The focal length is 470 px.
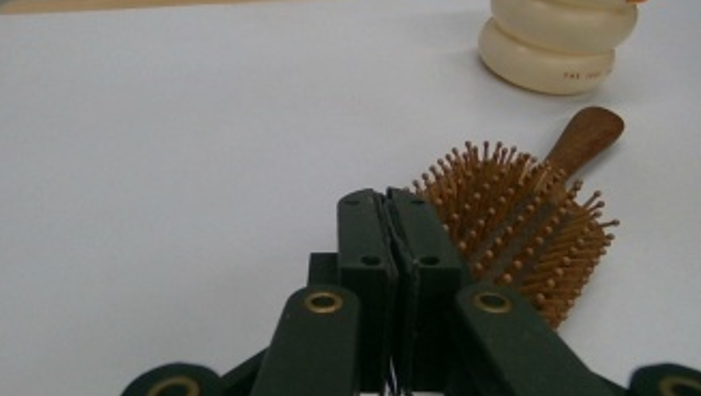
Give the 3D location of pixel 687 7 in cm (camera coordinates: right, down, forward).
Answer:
(39.1, -22.2, 55.4)

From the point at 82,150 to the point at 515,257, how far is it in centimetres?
22.9

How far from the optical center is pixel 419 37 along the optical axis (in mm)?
412

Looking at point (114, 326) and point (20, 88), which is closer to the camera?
point (114, 326)

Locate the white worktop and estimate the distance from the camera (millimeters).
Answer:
(144, 159), 252 millimeters

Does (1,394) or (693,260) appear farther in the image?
(693,260)

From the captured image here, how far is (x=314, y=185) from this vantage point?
0.827 ft

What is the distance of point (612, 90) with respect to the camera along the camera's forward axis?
0.376 metres

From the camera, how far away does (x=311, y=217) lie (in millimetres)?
234

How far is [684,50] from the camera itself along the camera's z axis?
1.491 feet

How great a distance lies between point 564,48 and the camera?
0.328m

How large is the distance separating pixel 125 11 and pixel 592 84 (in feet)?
1.257

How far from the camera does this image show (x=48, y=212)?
0.707 ft

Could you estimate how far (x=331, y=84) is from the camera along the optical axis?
33.5 centimetres

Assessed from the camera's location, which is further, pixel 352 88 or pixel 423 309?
pixel 352 88

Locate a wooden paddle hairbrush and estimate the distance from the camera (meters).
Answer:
(524, 210), 0.195 meters

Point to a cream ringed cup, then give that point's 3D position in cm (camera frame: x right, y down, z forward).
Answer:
[567, 18], at (14.4, -12.0, 31.5)

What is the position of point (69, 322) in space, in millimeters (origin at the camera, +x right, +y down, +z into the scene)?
(-110, 49, 176)

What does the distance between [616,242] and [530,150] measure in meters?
0.080

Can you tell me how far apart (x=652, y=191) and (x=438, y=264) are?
0.862 ft
